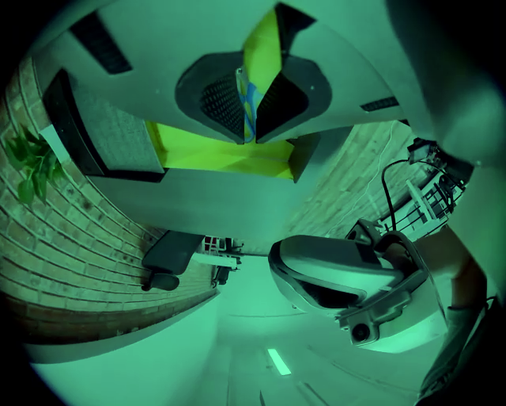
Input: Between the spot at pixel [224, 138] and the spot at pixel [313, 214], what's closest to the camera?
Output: the spot at pixel [224, 138]
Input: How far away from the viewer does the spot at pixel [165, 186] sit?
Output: approx. 28 cm
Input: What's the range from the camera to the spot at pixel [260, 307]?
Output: approx. 218 cm
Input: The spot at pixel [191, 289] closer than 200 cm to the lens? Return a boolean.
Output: true
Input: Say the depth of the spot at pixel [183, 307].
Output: approx. 93 cm
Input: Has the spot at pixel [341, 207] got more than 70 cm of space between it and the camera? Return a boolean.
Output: true
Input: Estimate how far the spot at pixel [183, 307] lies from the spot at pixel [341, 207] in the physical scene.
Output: approx. 246 cm
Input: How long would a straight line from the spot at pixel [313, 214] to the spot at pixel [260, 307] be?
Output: approx. 234 cm
